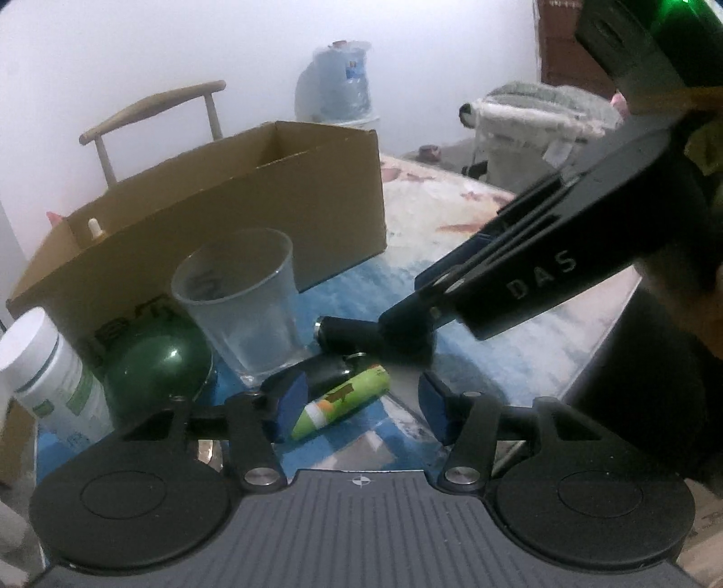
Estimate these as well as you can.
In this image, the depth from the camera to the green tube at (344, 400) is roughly 17.7 cm.
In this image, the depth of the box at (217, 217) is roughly 20.0 cm.
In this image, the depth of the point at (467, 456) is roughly 6.8 cm.
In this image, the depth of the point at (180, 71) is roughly 109.8 cm.
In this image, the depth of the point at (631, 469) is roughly 5.0 cm.
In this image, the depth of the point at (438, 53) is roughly 169.4 cm.
